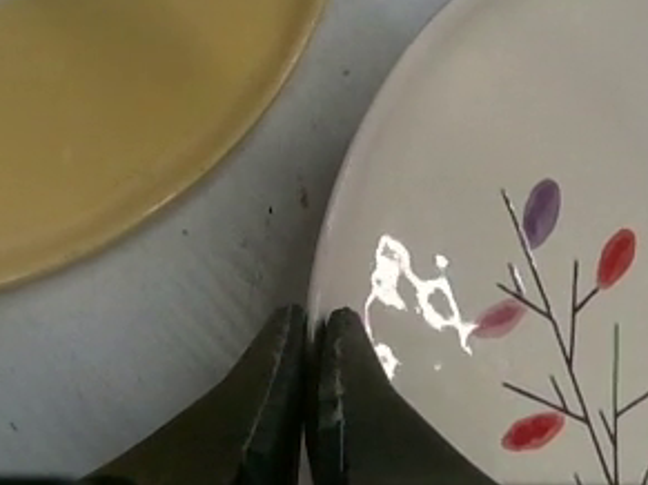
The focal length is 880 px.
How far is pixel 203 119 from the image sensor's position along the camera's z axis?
19.8 centimetres

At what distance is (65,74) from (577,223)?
0.382 ft

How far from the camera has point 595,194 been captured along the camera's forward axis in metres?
0.183

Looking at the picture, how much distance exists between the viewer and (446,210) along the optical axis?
16.8 cm

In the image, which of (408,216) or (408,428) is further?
(408,216)

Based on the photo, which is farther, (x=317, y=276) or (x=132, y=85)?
(x=132, y=85)

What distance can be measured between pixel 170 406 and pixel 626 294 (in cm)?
10.1

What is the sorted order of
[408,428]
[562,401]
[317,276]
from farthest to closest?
[562,401]
[317,276]
[408,428]

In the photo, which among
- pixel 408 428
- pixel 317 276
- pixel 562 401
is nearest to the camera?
pixel 408 428

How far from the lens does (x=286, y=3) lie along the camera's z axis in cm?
20.8

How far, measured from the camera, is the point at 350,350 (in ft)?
0.401

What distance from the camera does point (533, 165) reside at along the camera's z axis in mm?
177

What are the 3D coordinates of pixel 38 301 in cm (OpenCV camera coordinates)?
(-6.2, 1.3, 19.0)

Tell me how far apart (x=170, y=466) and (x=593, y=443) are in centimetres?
12.3

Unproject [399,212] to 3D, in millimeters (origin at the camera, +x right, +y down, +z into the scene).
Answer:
(14, -6, 164)

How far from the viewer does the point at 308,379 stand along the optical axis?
0.121m

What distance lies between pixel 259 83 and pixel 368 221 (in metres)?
0.057

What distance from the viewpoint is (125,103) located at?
0.644ft

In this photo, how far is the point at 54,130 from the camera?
192mm

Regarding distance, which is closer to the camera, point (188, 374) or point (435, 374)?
point (435, 374)

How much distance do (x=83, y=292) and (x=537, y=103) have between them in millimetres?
105

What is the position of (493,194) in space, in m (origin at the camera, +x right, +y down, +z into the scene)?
(0.034, -0.010, 0.173)

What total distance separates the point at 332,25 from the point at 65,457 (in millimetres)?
119
